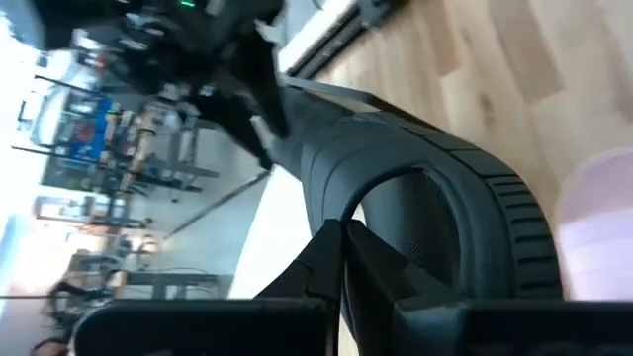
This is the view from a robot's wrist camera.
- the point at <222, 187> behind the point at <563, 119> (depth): 3.22 m.
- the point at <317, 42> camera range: 0.75 m.
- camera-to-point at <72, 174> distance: 4.00 m.
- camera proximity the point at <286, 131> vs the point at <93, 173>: The point at <286, 131>.
